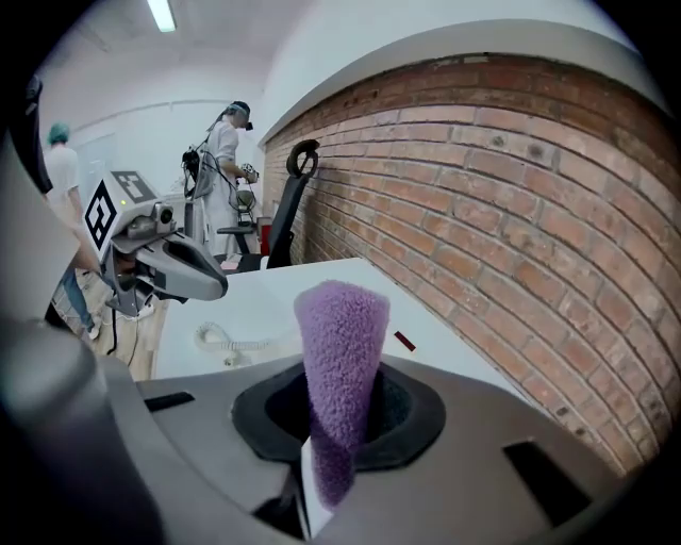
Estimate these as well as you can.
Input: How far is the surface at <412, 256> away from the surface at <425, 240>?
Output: It's about 2.4 in.
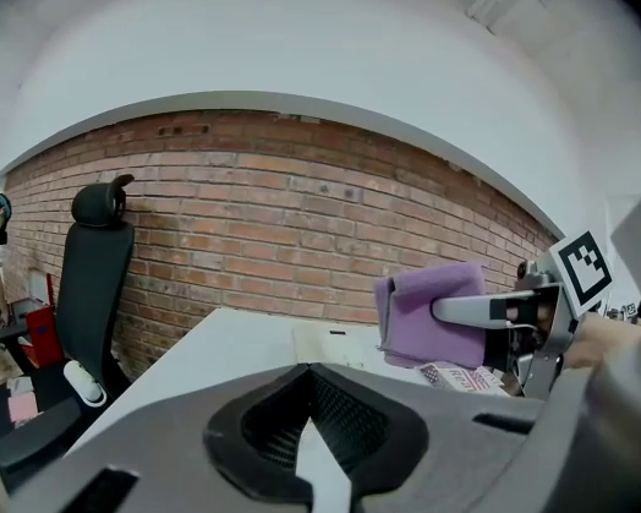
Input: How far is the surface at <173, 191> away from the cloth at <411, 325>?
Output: It's about 30.3 in.
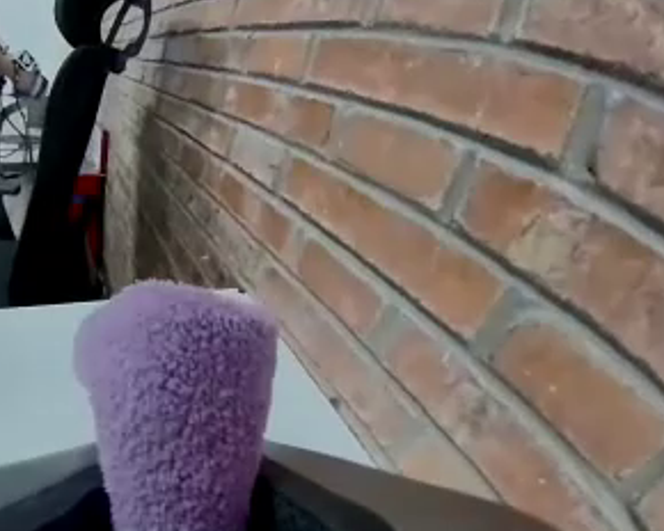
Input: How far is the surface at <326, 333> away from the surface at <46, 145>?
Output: It's about 16.1 in.
